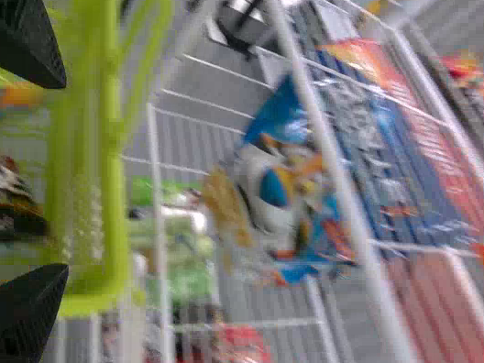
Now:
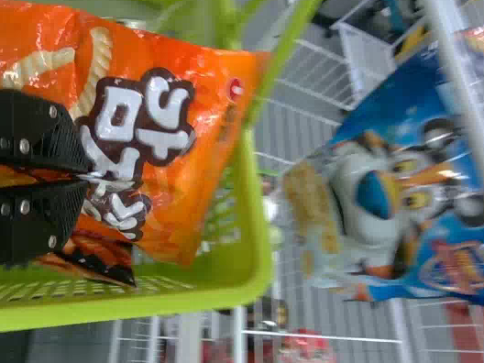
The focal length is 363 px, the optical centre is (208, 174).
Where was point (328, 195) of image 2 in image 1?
[237, 195]
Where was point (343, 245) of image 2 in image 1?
[253, 237]
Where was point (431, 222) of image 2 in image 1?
[320, 204]
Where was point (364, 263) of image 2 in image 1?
[271, 249]
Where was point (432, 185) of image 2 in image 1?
[316, 173]
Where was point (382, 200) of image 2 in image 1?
[280, 192]
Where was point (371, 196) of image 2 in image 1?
[271, 190]
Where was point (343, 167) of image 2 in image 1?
[246, 168]
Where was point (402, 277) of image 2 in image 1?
[303, 255]
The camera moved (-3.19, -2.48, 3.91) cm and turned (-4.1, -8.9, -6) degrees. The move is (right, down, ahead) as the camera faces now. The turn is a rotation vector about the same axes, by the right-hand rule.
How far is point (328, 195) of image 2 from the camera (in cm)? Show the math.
In image 1: (237, 195)
Lens distortion: small
Corrected for the turn = (237, 195) rotated by (4.1, 8.9, 6) degrees = (294, 175)
Disparity in x = 294 - 328 = -34 px
Pixels from centre = 294 - 208 = 86 px
Depth = (focal length · move right - pixels from centre · move ahead) / disparity = (363 · (-3.19) - 86 · 3.91) / (-34) = (-1157.97 - 336.26) / (-34) = -1494.23 / (-34) = 43.9 cm
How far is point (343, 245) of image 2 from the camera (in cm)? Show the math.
In image 1: (253, 237)
Lens distortion: small
Corrected for the turn = (253, 237) rotated by (4.1, 8.9, 6) degrees = (305, 219)
Disparity in x = 305 - 343 = -38 px
Pixels from centre = 305 - 208 = 97 px
Depth = (focal length · move right - pixels from centre · move ahead) / disparity = (363 · (-3.19) - 97 · 3.91) / (-38) = (-1157.97 - 379.27) / (-38) = -1537.24 / (-38) = 40.5 cm
